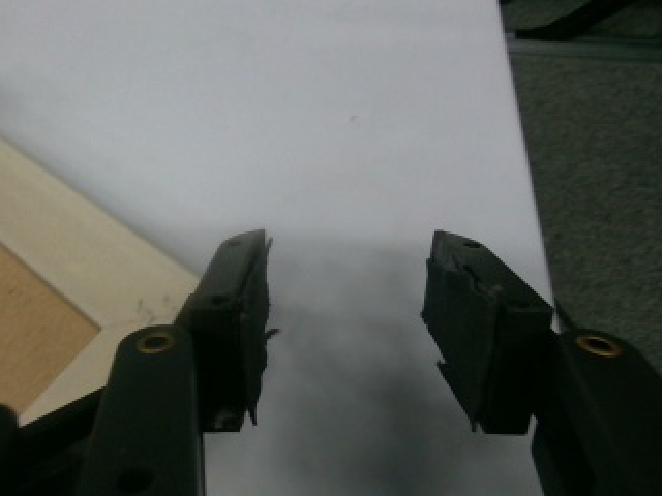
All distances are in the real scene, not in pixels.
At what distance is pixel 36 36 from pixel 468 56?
0.192 metres

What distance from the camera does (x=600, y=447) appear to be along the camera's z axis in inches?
2.13

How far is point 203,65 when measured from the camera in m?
0.184

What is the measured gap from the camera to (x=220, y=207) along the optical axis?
14.7 centimetres

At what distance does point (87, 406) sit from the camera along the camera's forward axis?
2.51 inches

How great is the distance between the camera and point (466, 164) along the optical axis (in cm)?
15.7

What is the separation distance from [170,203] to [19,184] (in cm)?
4.6

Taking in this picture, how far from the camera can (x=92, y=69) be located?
184 mm

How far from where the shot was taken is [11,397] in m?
0.093

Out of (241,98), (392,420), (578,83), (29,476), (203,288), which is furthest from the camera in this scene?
(578,83)

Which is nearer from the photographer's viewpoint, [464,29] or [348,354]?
[348,354]

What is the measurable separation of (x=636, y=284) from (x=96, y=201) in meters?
0.880

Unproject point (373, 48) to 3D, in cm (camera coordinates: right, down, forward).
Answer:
(1.7, -8.3, 18.8)

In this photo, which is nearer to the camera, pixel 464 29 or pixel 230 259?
pixel 230 259

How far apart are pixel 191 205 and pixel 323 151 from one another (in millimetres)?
50

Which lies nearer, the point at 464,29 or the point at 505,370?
the point at 505,370

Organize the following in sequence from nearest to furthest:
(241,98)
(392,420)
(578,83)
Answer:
(392,420) → (241,98) → (578,83)

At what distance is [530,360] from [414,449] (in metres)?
0.050

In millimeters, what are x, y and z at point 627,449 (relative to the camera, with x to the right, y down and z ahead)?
(33, 22, 52)

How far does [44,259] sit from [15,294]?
0.014 meters

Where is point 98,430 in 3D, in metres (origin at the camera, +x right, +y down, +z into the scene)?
(-0.027, 0.021, 0.051)

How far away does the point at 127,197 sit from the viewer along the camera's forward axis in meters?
0.149

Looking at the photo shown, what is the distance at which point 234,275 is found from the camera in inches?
3.16
